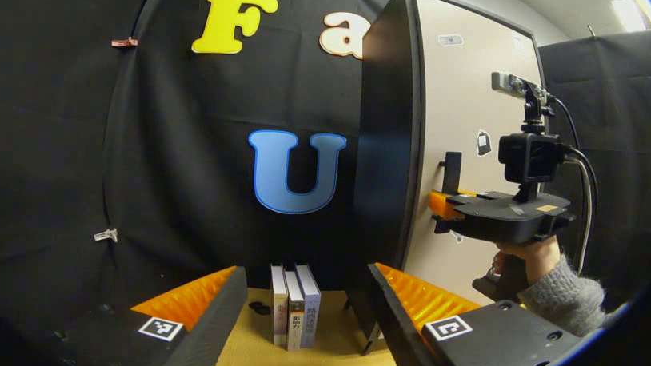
Input: distance camera point [165, 136]
(Unit: m)
Output: Roughly 0.677 meters
Input: I'd like the distance from the camera to the dark side panel. (Unit: m)
Output: Roughly 0.496 meters
Input: Point [120, 61] is it farther from camera than the handle at [452, 170]? Reply YES or NO.
Output: YES
Input: Compute the norm of the vector from point [400, 130] to the pale door at [475, 113]. (Unit: m)
Output: Roughly 0.150 meters
